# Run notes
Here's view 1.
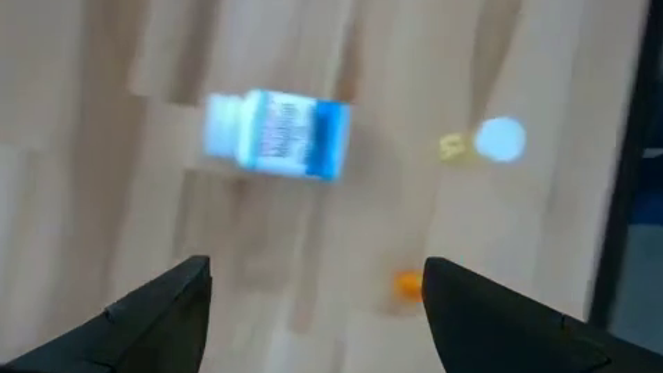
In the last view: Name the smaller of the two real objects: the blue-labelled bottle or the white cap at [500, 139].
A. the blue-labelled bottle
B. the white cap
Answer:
B. the white cap
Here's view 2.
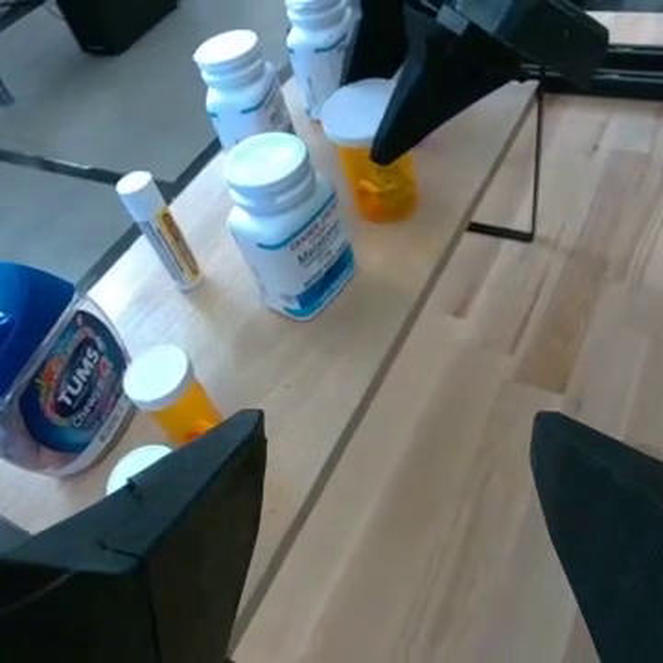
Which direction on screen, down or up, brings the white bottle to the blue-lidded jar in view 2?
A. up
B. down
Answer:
B. down
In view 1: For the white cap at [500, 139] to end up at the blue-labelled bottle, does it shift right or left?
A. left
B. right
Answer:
A. left
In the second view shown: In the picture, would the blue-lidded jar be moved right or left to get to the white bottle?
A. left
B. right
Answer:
B. right
